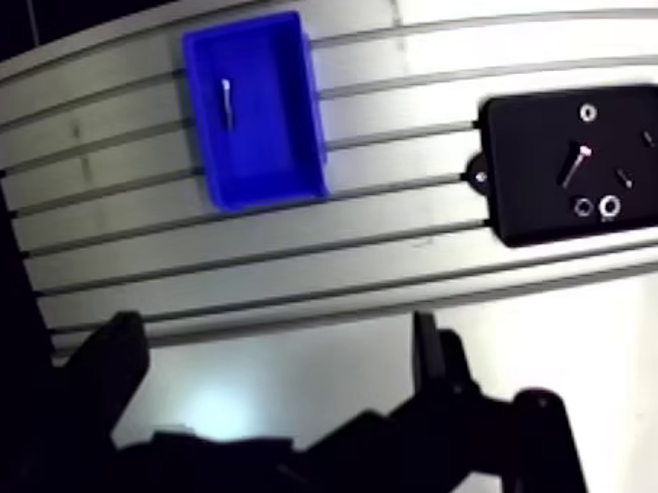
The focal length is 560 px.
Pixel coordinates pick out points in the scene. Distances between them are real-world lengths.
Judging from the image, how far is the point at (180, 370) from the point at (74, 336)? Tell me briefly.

It comes to 14.4 centimetres.

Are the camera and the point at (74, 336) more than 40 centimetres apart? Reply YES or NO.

YES

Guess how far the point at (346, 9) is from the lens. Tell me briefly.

Estimated at 48.9 centimetres.

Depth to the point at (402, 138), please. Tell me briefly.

Roughly 52.7 centimetres.

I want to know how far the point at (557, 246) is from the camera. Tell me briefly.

That's 54.5 centimetres.

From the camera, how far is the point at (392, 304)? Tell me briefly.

I'd estimate 57.6 centimetres.

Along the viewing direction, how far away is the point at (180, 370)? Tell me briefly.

It's 60.4 centimetres away.

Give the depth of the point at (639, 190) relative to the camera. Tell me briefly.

Its depth is about 51.5 centimetres.

